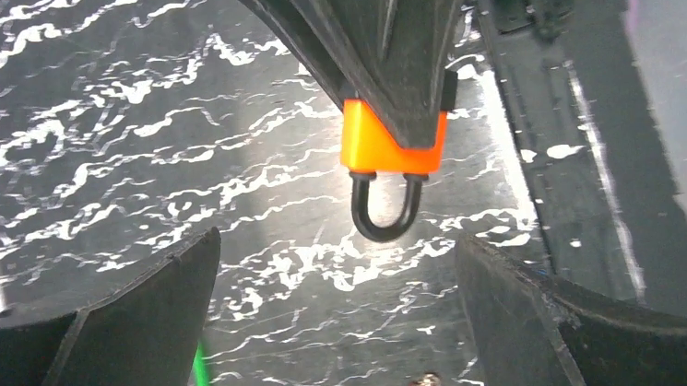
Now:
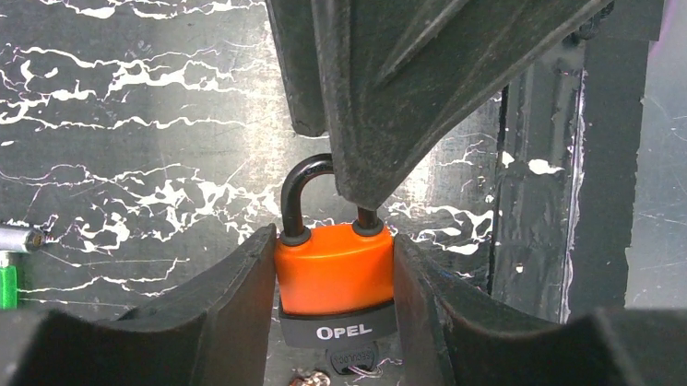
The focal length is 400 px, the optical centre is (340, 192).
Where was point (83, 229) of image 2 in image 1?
[231, 305]
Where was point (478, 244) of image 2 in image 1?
[528, 233]
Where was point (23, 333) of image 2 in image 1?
on the gripper
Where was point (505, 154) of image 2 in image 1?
[524, 151]
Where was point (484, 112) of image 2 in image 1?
[492, 125]
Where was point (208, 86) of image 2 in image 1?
[283, 179]
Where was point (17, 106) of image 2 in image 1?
[172, 234]
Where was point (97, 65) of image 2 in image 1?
[211, 191]
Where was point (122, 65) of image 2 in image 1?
[224, 186]
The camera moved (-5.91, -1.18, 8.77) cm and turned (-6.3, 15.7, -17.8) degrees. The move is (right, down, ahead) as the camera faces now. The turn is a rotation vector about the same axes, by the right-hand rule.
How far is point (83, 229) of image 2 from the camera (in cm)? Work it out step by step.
In image 1: (231, 305)
Lens distortion: small
With the camera's turn undone = (231, 305) rotated by (6.3, -15.7, 17.8) degrees = (78, 210)
Parallax in y = 210 - 229 = -19 px
Pixels from centre = 210 - 192 = 18 px
Depth = (focal length × move down - pixels from centre × move ahead) / parallax = (400 × (-1.18) - 18 × 8.77) / (-19) = (-472 - 157.86) / (-19) = -629.86 / (-19) = 33.2 cm
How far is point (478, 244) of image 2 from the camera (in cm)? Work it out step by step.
In image 1: (528, 233)
Lens distortion: small
With the camera's turn undone = (528, 233) rotated by (6.3, -15.7, 17.8) degrees = (394, 222)
Parallax in x = 394 - 478 = -84 px
Pixels from centre = 394 - 340 = 54 px
Depth = (focal length × move right - pixels from centre × move ahead) / parallax = (400 × (-5.91) - 54 × 8.77) / (-84) = (-2364 - 473.58) / (-84) = -2837.58 / (-84) = 33.8 cm
